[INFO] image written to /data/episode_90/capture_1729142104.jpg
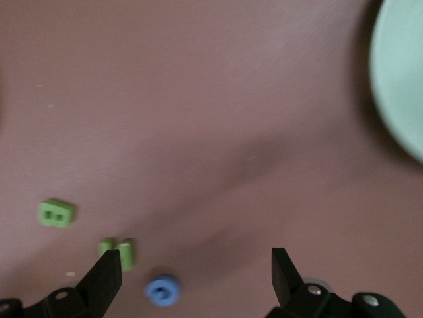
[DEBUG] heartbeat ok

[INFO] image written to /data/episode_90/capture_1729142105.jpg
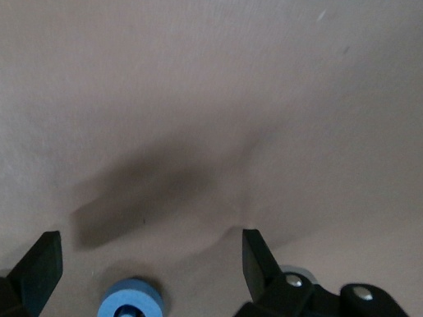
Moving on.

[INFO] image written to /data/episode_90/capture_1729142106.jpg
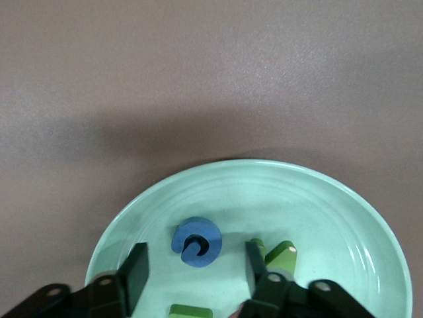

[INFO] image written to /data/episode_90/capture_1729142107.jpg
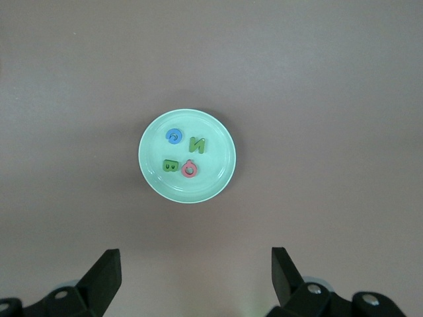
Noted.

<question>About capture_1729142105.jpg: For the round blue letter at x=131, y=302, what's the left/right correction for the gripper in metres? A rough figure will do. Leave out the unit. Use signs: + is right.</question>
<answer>-0.01</answer>
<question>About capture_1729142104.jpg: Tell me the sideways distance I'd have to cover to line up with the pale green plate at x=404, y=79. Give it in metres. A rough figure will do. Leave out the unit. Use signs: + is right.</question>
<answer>+0.17</answer>
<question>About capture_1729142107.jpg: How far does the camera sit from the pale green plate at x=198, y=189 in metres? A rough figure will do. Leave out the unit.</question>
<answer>0.55</answer>
